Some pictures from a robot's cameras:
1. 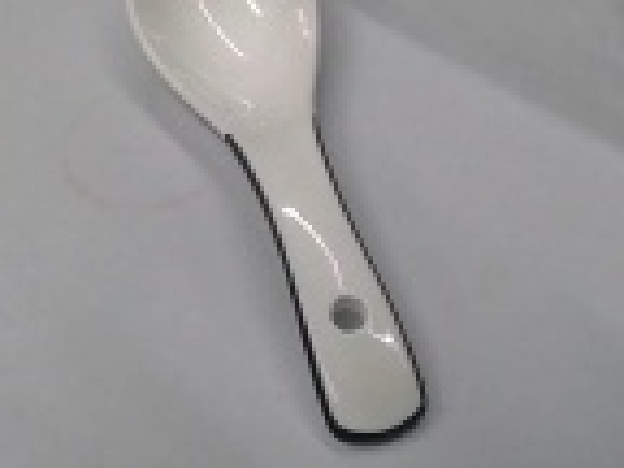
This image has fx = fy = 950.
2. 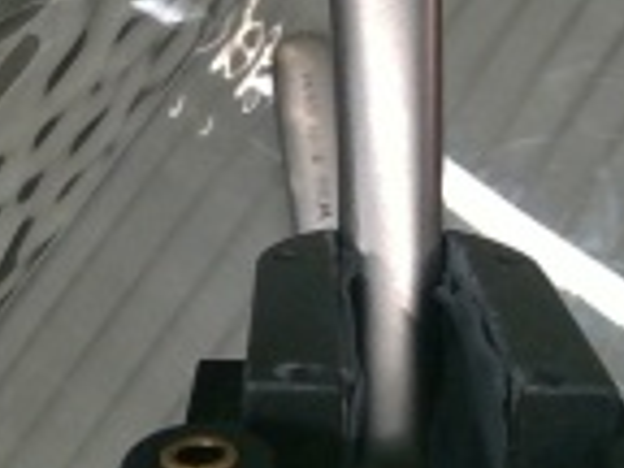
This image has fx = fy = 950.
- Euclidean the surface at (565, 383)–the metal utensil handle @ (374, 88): 3 centimeters.
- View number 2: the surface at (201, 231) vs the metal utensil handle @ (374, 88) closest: The metal utensil handle @ (374, 88).
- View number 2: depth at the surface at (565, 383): 7 centimeters.
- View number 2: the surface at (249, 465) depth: 7 centimeters.
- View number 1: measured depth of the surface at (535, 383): 16 centimeters.
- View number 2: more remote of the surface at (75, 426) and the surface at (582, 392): The surface at (75, 426).
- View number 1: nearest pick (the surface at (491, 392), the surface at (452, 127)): The surface at (491, 392).
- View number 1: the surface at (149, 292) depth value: 18 centimeters.
